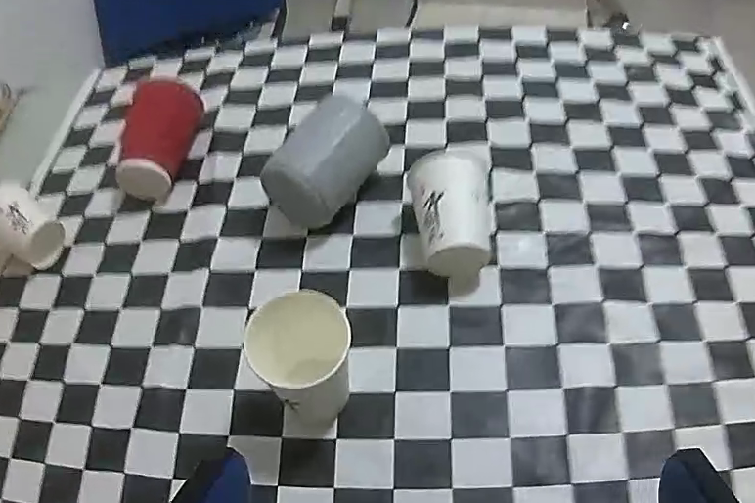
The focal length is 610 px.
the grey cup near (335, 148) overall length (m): 0.121
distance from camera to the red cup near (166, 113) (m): 0.557
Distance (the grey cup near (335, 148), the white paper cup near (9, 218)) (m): 0.354
